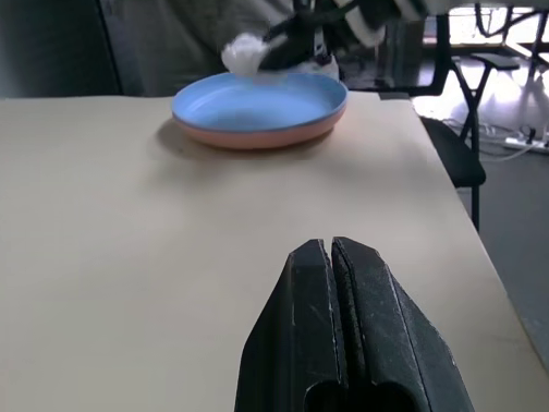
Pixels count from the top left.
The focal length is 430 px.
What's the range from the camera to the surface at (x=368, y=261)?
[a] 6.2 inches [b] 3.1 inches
b
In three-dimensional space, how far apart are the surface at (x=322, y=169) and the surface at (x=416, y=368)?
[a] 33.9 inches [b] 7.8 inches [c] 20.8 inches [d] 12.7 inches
d
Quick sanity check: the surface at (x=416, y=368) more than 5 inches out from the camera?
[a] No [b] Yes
a
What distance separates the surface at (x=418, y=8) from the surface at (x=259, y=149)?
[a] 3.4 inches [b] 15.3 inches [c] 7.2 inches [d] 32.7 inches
c
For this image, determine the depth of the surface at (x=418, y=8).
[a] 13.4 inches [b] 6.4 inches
a
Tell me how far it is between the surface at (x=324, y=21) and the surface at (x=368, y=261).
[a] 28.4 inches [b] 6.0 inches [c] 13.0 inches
c
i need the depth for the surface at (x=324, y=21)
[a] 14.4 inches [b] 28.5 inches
a
